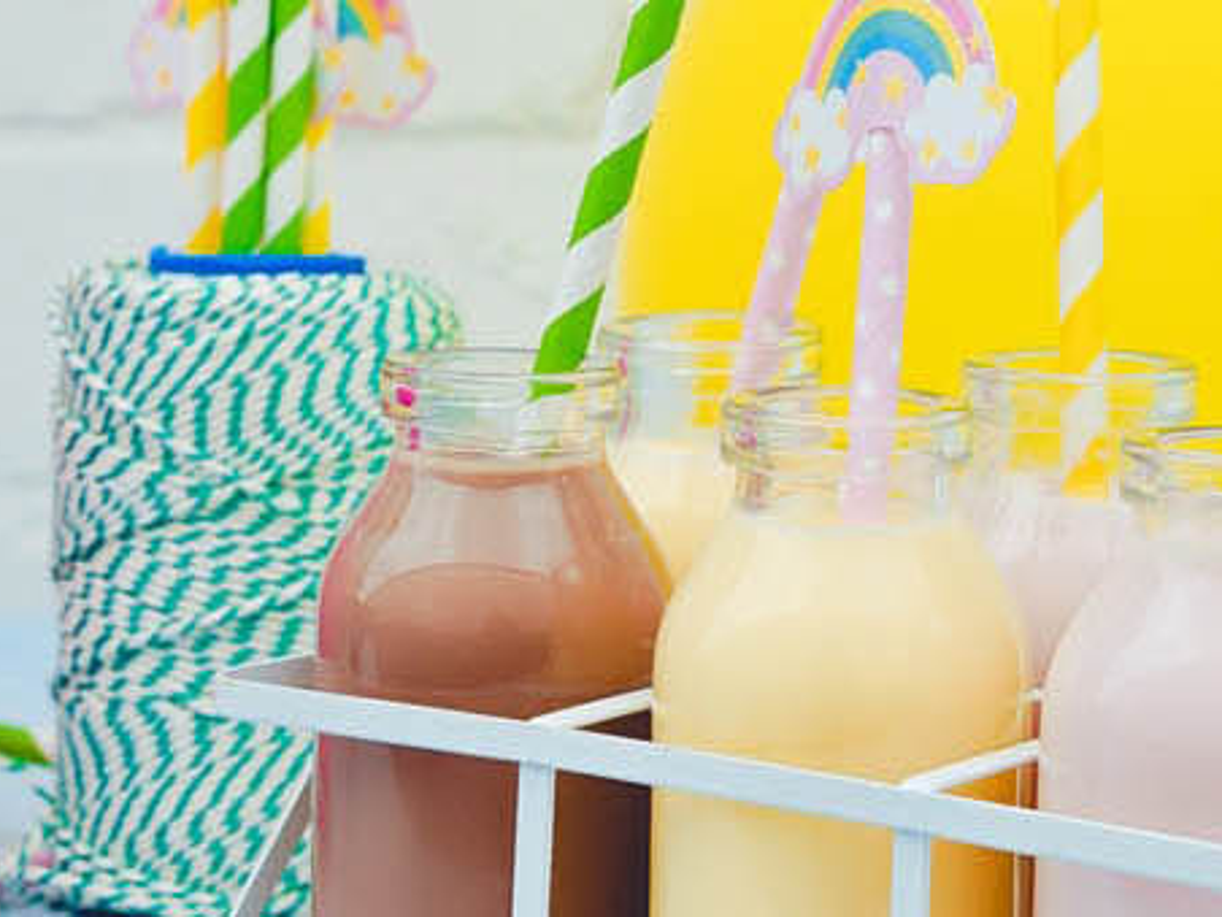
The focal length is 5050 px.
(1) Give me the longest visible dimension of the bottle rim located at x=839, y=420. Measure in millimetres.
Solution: Approx. 38 mm
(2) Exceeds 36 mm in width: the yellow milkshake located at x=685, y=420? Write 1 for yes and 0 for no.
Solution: 1
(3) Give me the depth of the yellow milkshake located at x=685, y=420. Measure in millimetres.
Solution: Approx. 895 mm
